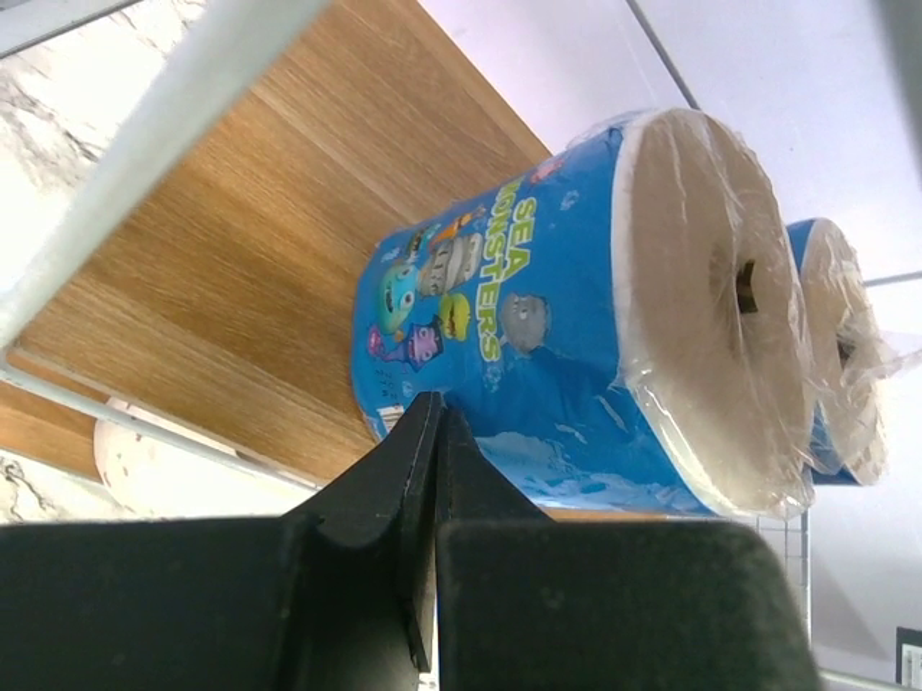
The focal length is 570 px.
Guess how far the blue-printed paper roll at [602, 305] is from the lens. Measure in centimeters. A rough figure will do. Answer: About 11 centimeters.
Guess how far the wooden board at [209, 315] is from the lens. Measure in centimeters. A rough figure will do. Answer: About 15 centimeters.
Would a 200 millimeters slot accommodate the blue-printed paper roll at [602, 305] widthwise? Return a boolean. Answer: True
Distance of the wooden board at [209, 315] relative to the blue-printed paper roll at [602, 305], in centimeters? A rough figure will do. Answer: About 11 centimeters.
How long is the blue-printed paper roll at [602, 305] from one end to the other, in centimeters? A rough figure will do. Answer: About 13 centimeters.
